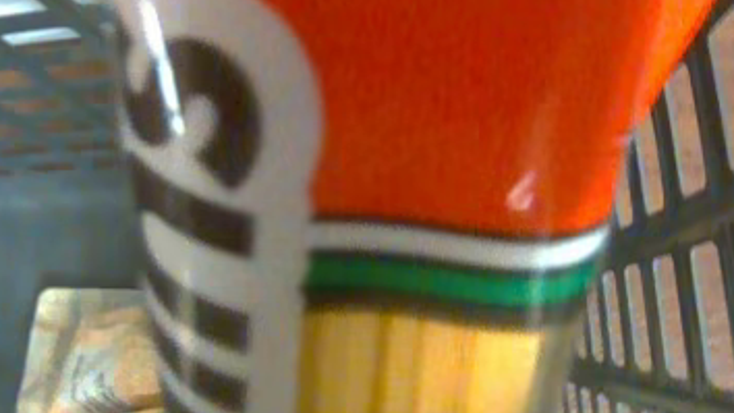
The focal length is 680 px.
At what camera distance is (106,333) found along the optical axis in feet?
0.985

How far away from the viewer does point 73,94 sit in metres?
0.246

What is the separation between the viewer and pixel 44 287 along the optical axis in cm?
33.6

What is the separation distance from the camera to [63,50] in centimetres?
21.2

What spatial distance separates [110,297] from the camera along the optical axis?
1.059ft

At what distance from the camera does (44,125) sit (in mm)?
278

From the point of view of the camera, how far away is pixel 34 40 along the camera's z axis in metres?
0.205

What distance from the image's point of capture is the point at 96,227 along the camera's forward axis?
1.110 feet
